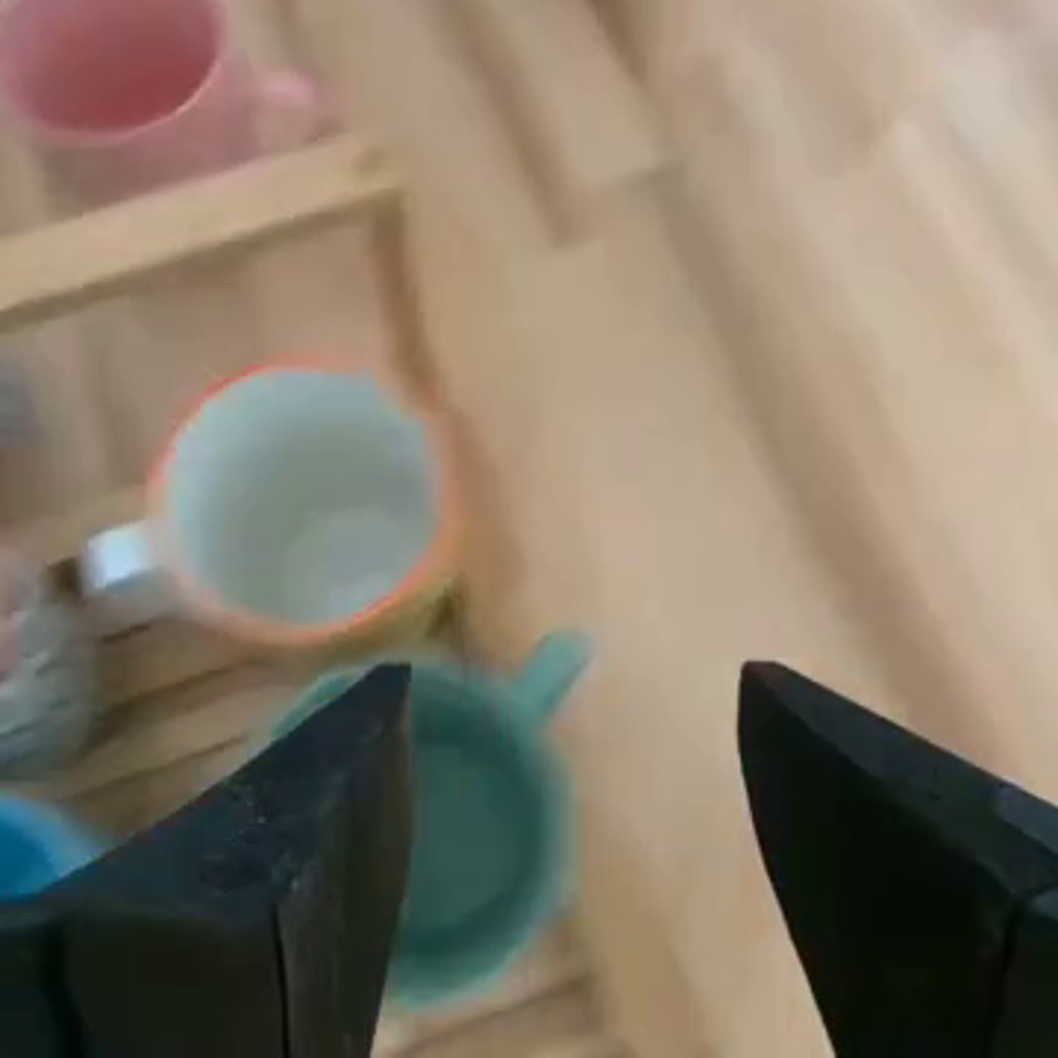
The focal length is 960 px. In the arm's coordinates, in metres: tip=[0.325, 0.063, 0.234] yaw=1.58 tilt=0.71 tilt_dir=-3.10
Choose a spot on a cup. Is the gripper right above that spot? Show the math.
Cup: pixel (468, 827)
Going straight down, the gripper lands at: (558, 801)
Gap right in the picture: about -0.028 m
Gap up in the picture: about -0.002 m
Picture right, in the arm's axes = (cos(yaw), sin(yaw)) = (cos(1.58), sin(1.58)) = (-0.009, 1.000)
Picture up, in the arm's axes = (-sin(yaw), cos(yaw)) = (-1.000, -0.009)
Move = gap right * picture right + gap up * picture up = -0.028 * (-0.009, 1.000) + (-0.002) * (-1.000, -0.009) = (0.002, -0.028) m
Goal = tip + move = (0.325, 0.063) + (0.002, -0.028) = (0.327, 0.035) m
Length of the move = sqrt(0.002^2 + (-0.028)^2) = 0.028 m
Lined up (within 0.02 m)? 0.028 >= 0.02, so no
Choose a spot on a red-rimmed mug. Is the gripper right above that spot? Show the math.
Red-rimmed mug: pixel (301, 486)
Going straight down, the gripper lands at: (558, 801)
Gap right in the picture: about -0.084 m
Gap up in the picture: about 0.107 m
Picture right, in the arm's axes = (cos(yaw), sin(yaw)) = (cos(1.58), sin(1.58)) = (-0.009, 1.000)
Picture up, in the arm's axes = (-sin(yaw), cos(yaw)) = (-1.000, -0.009)
Move = gap right * picture right + gap up * picture up = -0.084 * (-0.009, 1.000) + 0.107 * (-1.000, -0.009) = (-0.106, -0.085) m
Goal = tip + move = (0.325, 0.063) + (-0.106, -0.085) = (0.219, -0.022) m
Length of the move = sqrt((-0.106)^2 + (-0.085)^2) = 0.136 m
Lined up (within 0.02 m)? 0.136 >= 0.02, so no
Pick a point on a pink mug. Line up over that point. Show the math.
Pink mug: pixel (124, 83)
Going straight down, the gripper lands at: (558, 801)
Gap right in the picture: about -0.165 m
Gap up in the picture: about 0.278 m
Picture right, in the arm's axes = (cos(yaw), sin(yaw)) = (cos(1.58), sin(1.58)) = (-0.009, 1.000)
Picture up, in the arm's axes = (-sin(yaw), cos(yaw)) = (-1.000, -0.009)
Move = gap right * picture right + gap up * picture up = -0.165 * (-0.009, 1.000) + 0.278 * (-1.000, -0.009) = (-0.277, -0.168) m
Goal = tip + move = (0.325, 0.063) + (-0.277, -0.168) = (0.048, -0.105) m
Length of the move = sqrt((-0.277)^2 + (-0.168)^2) = 0.324 m
Lined up already (within 0.02 m)? 0.324 >= 0.02, so no
